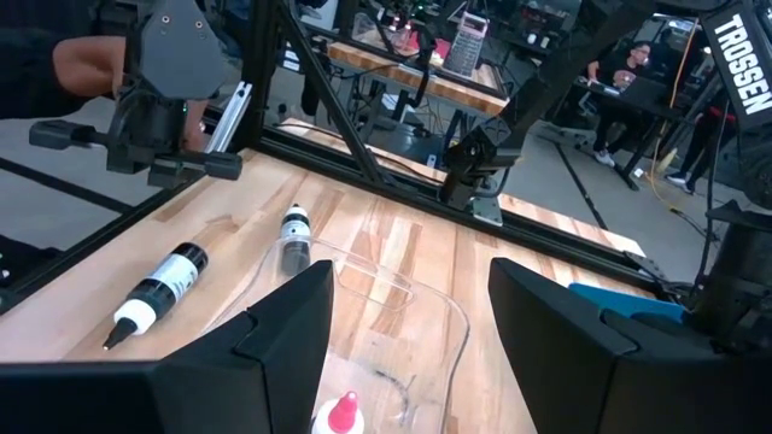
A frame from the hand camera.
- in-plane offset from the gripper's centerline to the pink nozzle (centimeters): left by 3 / down by 11
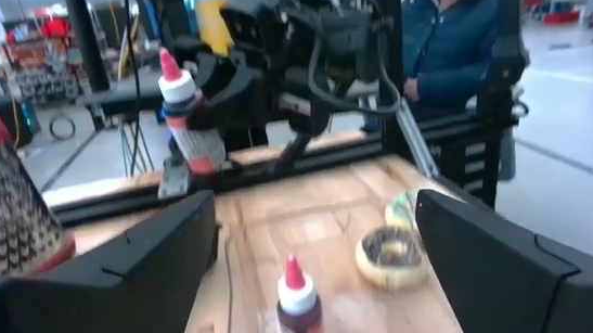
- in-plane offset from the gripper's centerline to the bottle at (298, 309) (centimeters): left by 0 / down by 15
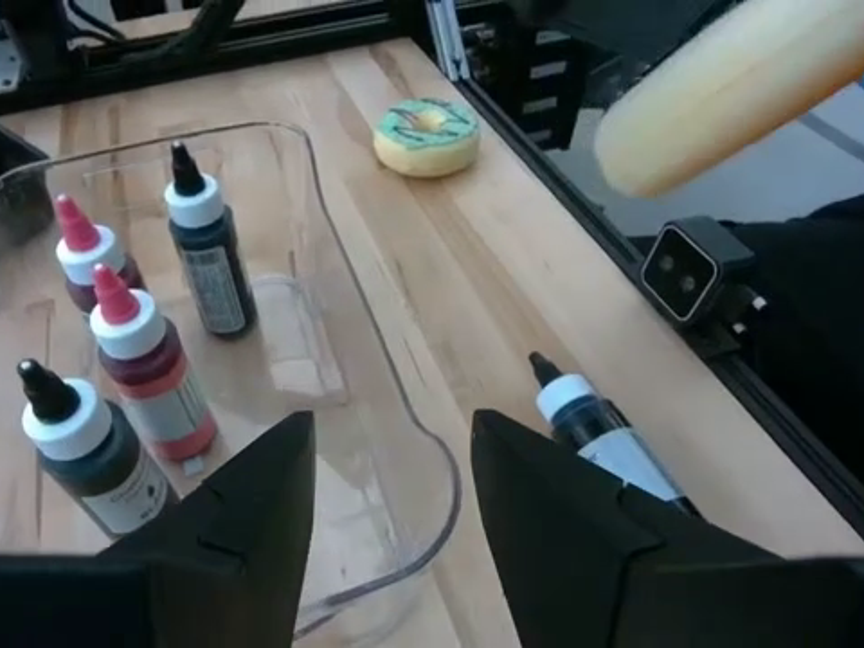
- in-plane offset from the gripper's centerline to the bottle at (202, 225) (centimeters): left by 8 / up by 0
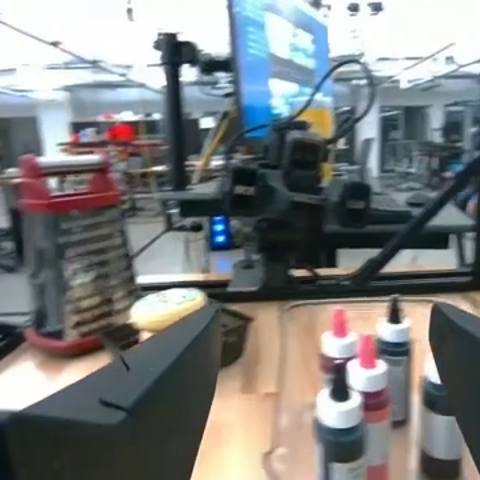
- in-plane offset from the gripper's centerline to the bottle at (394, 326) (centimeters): right by 8 / down by 15
